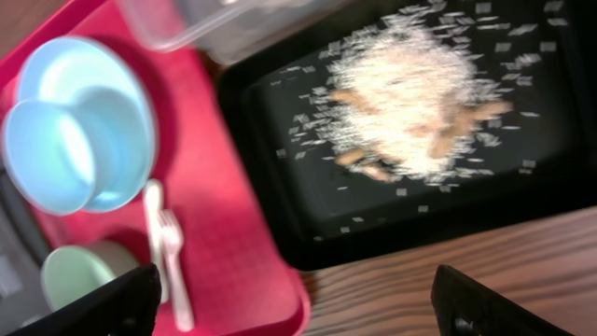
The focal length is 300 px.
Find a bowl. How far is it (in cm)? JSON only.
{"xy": [79, 269], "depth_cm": 37.6}
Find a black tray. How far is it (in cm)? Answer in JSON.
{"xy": [324, 239], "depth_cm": 29.4}
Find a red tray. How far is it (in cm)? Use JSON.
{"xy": [249, 299], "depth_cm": 33.2}
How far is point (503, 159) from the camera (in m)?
0.236
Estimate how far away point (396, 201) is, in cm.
26.6
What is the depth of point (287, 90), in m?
0.270
